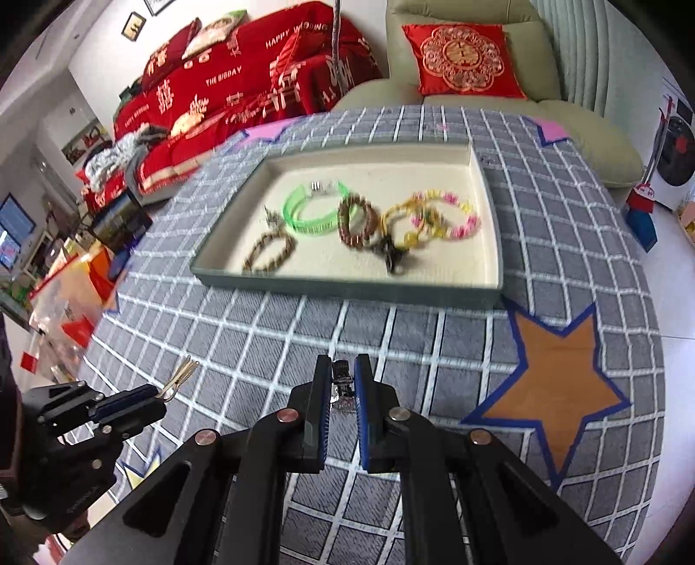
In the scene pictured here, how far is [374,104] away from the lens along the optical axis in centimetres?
59.9

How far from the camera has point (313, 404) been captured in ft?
0.272

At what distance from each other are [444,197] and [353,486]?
10.70 inches

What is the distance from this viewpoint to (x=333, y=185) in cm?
28.8

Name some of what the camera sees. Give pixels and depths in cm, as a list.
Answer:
- small dark clip (341,380): 12.3 cm

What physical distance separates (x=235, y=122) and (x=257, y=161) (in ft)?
2.590

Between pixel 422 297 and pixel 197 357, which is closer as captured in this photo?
pixel 422 297

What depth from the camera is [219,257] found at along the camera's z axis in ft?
0.942

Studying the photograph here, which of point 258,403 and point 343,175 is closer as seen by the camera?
point 258,403

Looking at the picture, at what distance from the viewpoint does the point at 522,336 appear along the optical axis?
16.9 centimetres

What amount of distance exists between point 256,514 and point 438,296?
0.575 ft

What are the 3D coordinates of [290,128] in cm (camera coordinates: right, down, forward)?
(-10.3, -34.9, 47.0)

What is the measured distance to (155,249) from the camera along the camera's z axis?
1.198ft

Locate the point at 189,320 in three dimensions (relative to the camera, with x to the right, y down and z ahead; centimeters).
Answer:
(-16.6, 2.6, 26.0)

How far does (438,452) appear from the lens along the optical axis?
0.061 m

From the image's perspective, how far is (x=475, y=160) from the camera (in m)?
0.240

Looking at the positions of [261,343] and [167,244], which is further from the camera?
[167,244]

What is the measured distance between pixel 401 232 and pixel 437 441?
209 millimetres
